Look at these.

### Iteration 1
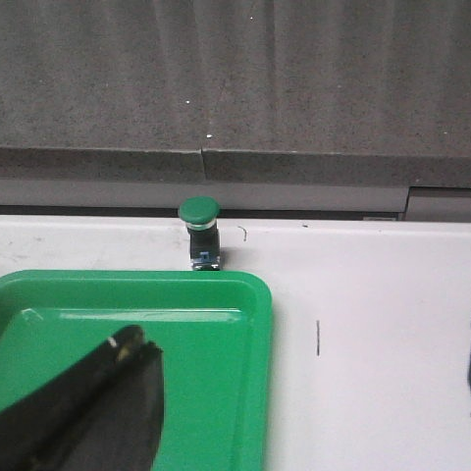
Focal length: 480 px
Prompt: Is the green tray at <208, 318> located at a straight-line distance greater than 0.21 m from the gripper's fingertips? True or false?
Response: true

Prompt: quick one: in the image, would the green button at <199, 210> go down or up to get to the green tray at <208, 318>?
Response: down

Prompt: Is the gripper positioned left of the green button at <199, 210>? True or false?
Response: false


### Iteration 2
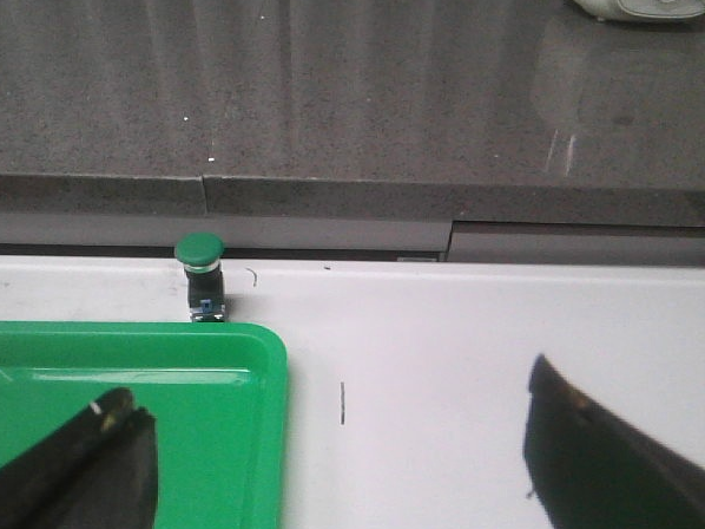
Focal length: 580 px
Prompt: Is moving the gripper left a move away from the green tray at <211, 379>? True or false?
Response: false

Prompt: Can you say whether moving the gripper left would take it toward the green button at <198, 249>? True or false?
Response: true

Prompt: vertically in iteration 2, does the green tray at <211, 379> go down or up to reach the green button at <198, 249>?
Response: up

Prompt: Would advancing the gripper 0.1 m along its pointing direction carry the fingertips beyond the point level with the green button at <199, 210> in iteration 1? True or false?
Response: false

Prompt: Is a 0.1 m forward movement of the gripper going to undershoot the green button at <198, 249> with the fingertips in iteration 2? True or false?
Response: true

